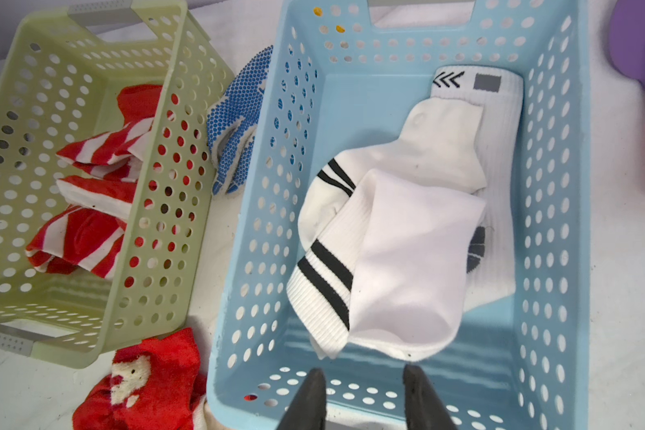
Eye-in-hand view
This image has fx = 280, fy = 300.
### If the arm was aimed at the white sock seen at x=487, y=87 but stopped at the blue-dotted glove, on which side of its target did it miss, left or right?
left

### If I poke the left side of the blue-dotted glove, as seen in the image, does it move closer to the white sock seen at x=487, y=87?
yes

